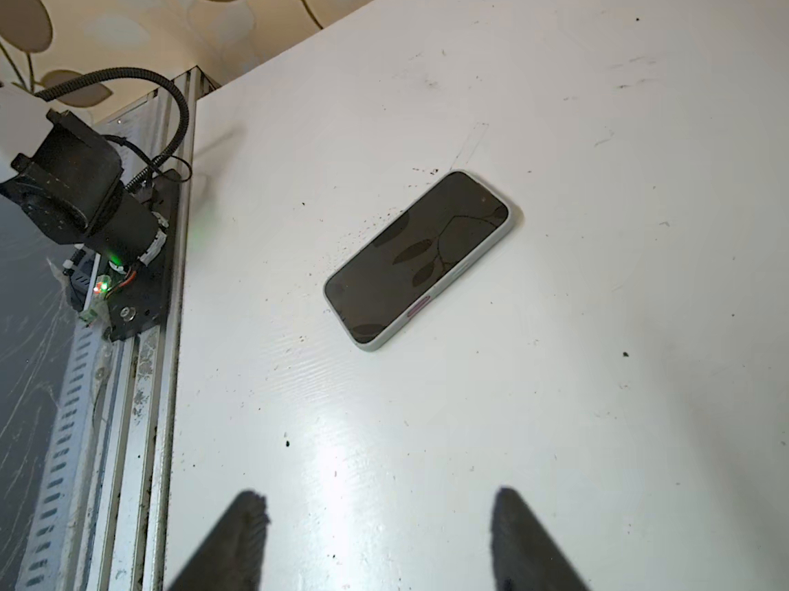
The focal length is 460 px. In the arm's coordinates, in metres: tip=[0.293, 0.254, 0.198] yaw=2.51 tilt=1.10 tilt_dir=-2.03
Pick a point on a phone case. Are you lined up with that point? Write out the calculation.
Phone case: pixel (503, 229)
Where the gripper would land if lowered vertically: (491, 564)
Gap right in the image ≈ 0.039 m
Gap up in the image ≈ 0.194 m
Image right, in the arm's axes = (cos(yaw), sin(yaw)) = (cos(2.51), sin(2.51)) = (-0.807, 0.590)
Image up, in the arm's axes = (-sin(yaw), cos(yaw)) = (-0.590, -0.807)
Move = gap right × image right + gap up × image up = 0.039 × (-0.807, 0.590) + 0.194 × (-0.590, -0.807) = (-0.146, -0.134) m
Target = tip + move = (0.293, 0.254) + (-0.146, -0.134) = (0.147, 0.120) m
Distance to move = √((-0.146)² + (-0.134)²) = 0.198 m
Lined up (within 0.02 m)? 0.198 ≥ 0.02, so no
